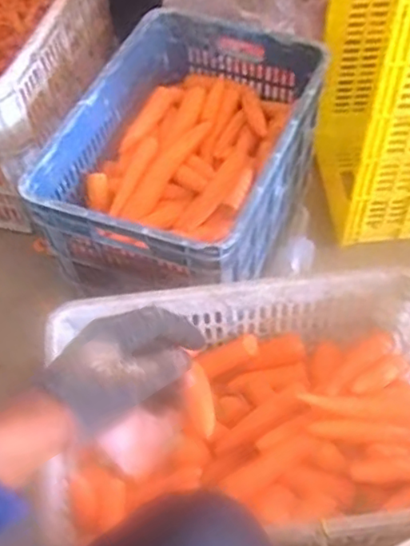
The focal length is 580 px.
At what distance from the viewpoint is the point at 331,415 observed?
73.8cm

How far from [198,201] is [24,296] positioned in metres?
0.39

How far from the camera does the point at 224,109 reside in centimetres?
126.0

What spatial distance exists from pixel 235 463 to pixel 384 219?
639mm

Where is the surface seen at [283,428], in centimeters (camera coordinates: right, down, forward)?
(10.7, 21.2, 75.4)

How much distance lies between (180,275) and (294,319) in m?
0.20

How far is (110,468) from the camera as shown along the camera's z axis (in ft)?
2.41

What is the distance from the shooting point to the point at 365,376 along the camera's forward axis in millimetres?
774

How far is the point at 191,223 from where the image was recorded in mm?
1056

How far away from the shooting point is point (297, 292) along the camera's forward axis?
2.731 feet

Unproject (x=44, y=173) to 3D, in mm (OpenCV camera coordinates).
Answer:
(-254, -144, 1026)

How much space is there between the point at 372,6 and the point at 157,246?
70.6 centimetres

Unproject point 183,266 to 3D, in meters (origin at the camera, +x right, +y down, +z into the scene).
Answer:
(-0.031, -0.001, 0.937)

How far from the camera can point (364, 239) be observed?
3.950ft

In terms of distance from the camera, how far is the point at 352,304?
0.86 metres

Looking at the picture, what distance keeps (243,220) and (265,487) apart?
1.328 feet

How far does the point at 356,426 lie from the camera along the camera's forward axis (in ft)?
2.39

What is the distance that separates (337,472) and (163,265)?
0.43 m
